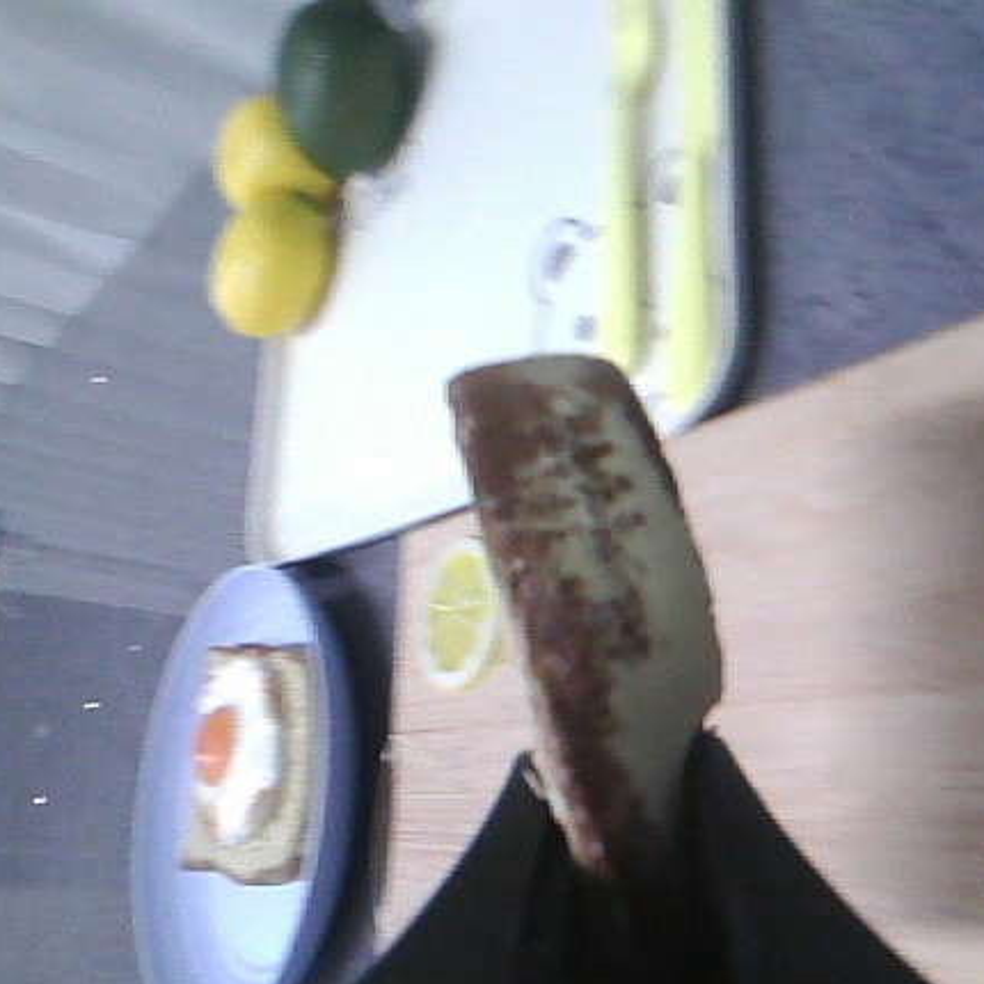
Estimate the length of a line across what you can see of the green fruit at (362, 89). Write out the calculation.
Physical span ≈ 6.8 cm
Opposite edges: (278, 89), (417, 89)
Span in the image = 417 - 278 = 139 px
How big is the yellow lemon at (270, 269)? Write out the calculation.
Physical span ≈ 8.1 cm
Opposite edges: (248, 336), (295, 195)
Span in the image = sqrt((295 - 248)^2 + (336 - 195)^2) = 149 px
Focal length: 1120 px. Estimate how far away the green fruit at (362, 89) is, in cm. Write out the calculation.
Depth = focal length * physical span / span in the image = 1120 * 6.8 / 139 = 54.8 cm
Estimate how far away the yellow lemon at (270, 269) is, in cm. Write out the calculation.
Depth = focal length * physical span / span in the image = 1120 * 8.1 / 149 = 60.9 cm
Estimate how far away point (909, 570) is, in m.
0.272
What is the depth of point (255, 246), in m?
0.595
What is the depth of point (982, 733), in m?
0.248
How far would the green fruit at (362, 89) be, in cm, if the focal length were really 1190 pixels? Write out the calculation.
Depth = focal length * physical span / span in the image = 1190 * 6.8 / 139 = 58.2 cm
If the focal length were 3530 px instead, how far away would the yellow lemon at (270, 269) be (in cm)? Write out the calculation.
Depth = focal length * physical span / span in the image = 3530 * 8.1 / 149 = 191.9 cm
